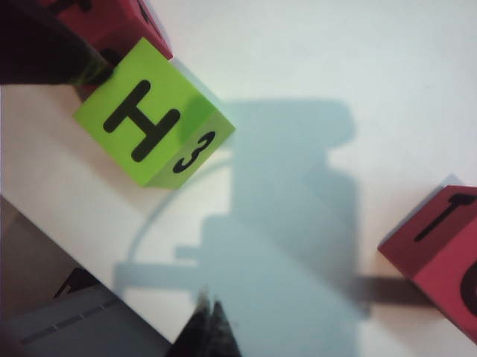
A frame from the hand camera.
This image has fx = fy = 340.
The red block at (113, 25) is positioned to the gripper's left.
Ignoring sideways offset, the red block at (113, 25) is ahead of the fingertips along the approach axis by 11 centimetres.
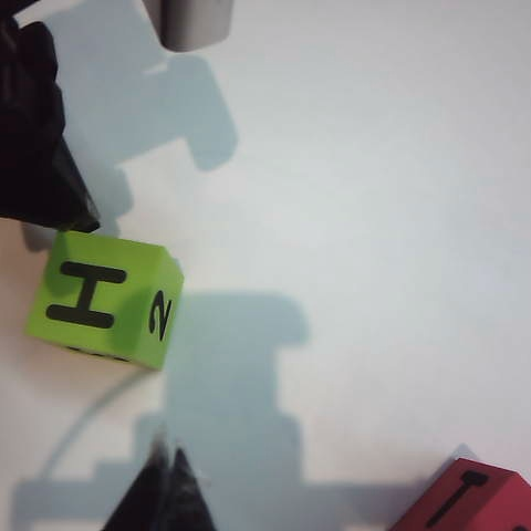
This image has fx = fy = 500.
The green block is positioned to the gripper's left.
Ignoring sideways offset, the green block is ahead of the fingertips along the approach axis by 11 centimetres.
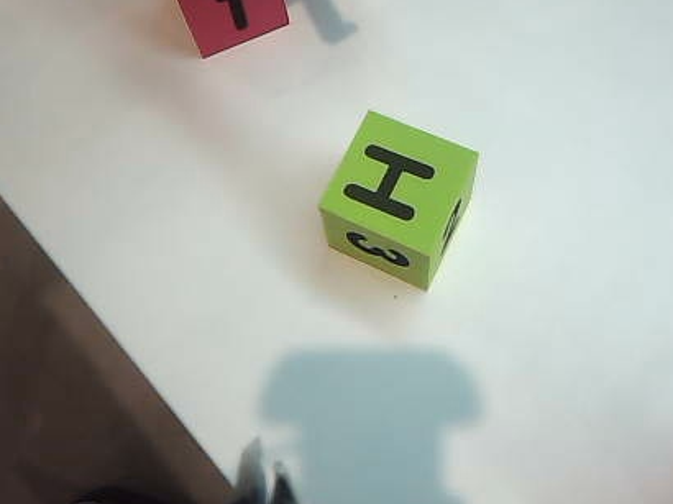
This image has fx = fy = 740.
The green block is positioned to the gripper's right.
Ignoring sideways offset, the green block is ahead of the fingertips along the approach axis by 20 centimetres.
